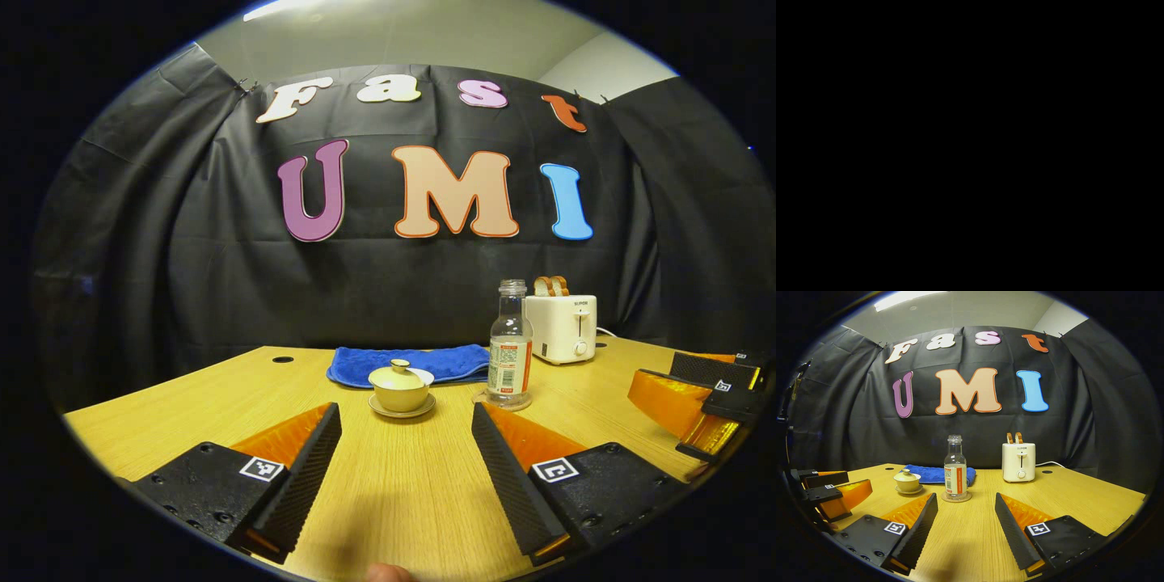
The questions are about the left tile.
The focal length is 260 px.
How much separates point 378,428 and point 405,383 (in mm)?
73

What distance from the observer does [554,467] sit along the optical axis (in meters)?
0.056

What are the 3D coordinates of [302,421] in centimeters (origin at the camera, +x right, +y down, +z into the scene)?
(-4.6, 7.7, 11.6)

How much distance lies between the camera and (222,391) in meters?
0.343

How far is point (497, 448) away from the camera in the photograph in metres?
0.087

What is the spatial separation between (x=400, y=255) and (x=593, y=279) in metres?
0.604

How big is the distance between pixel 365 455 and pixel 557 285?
1.797 ft

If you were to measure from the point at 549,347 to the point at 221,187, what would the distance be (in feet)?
3.509

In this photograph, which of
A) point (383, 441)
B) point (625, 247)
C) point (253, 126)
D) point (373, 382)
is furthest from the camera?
point (253, 126)

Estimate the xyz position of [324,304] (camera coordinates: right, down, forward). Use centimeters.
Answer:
(-17.6, 4.4, 69.8)

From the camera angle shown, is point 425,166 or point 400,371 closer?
point 400,371

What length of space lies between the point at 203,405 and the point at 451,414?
1.203 ft

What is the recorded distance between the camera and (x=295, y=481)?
0.065 m

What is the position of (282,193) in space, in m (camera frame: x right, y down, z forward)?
(-0.326, -0.337, 0.693)

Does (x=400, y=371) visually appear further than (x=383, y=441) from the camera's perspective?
Yes

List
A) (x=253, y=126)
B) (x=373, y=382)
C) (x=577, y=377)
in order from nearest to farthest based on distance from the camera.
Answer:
(x=373, y=382) → (x=577, y=377) → (x=253, y=126)

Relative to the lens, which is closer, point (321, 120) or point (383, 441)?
point (383, 441)

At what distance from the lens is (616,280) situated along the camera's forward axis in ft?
1.978

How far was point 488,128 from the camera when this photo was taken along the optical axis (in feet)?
2.063

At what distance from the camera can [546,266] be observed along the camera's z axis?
2.077 feet

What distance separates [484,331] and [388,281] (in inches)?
11.84

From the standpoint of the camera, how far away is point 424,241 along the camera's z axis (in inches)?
26.02

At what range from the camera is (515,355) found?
287 millimetres
